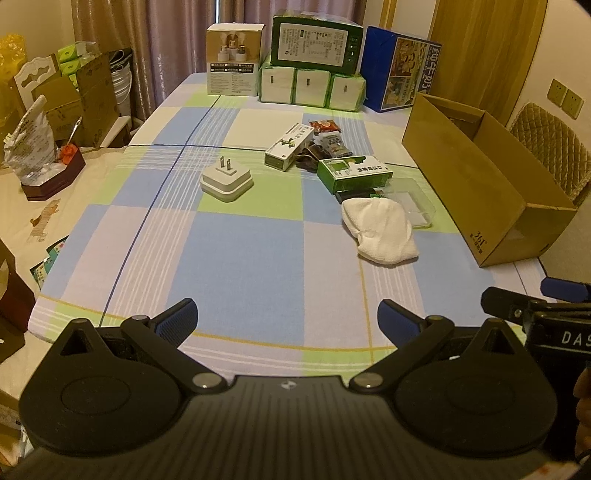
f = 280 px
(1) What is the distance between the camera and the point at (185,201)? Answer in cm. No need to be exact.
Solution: Approx. 38 centimeters.
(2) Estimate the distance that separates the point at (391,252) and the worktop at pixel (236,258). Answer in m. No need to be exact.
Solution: Approx. 0.19 meters.
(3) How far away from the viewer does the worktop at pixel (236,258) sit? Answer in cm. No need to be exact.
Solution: Approx. 32 centimeters.
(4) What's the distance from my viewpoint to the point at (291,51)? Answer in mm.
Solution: Approx. 525 millimeters.
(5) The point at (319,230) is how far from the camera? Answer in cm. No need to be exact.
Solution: Approx. 36 centimeters.
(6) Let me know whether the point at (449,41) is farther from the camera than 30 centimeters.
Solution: Yep.
